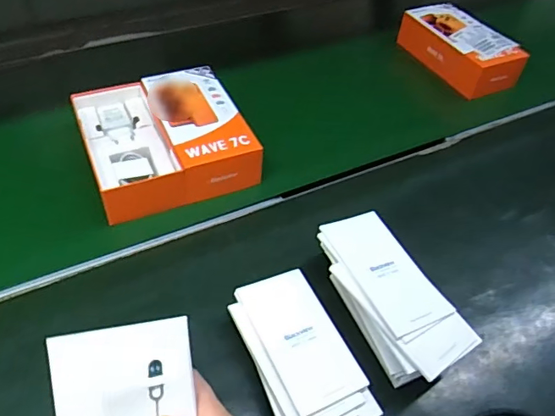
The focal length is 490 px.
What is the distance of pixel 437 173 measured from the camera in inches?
23.82

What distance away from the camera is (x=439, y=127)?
0.711 m

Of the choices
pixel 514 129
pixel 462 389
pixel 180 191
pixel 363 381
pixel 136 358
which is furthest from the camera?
pixel 514 129

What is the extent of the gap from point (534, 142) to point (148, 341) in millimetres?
570

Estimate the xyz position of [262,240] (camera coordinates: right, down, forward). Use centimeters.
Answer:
(-1.6, 3.4, 51.5)

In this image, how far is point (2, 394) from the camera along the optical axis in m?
0.404

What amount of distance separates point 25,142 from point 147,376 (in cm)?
43.6

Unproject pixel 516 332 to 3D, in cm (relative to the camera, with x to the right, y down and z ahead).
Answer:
(22.6, 11.8, 47.5)

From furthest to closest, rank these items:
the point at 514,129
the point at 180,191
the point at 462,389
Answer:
the point at 514,129
the point at 180,191
the point at 462,389

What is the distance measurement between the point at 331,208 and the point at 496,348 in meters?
0.213

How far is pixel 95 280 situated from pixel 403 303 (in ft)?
0.943

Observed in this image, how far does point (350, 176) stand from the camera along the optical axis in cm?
59.2

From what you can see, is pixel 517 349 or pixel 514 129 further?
pixel 514 129

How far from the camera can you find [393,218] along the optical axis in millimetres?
560

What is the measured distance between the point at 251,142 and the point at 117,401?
1.066 ft

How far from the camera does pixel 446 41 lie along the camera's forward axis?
0.718m

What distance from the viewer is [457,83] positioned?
2.361 feet

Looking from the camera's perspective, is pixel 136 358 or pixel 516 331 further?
pixel 516 331

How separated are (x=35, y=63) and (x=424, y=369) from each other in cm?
70.3

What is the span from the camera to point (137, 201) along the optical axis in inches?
20.29

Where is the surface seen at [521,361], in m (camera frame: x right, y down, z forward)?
(0.227, 0.142, 0.467)

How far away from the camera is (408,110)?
29.01 inches
